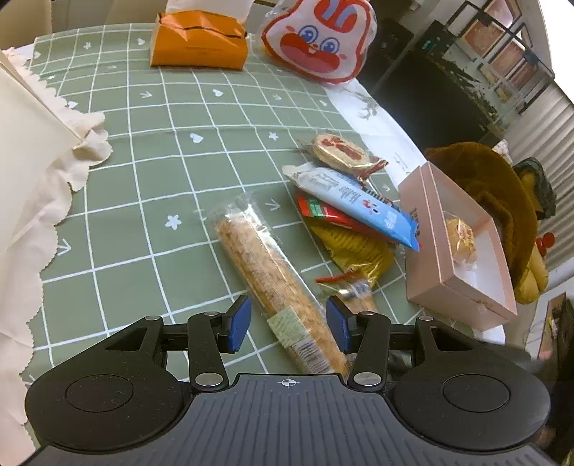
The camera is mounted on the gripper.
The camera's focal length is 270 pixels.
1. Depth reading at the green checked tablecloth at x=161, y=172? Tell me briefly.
I'd estimate 22.3 cm.
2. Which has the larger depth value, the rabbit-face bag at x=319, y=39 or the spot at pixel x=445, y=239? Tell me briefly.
The rabbit-face bag at x=319, y=39 is the farther one.
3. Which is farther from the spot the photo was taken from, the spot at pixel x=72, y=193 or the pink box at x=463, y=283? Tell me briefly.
That's the pink box at x=463, y=283.
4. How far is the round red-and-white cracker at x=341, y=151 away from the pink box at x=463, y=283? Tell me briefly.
I'd say 20.8 cm.
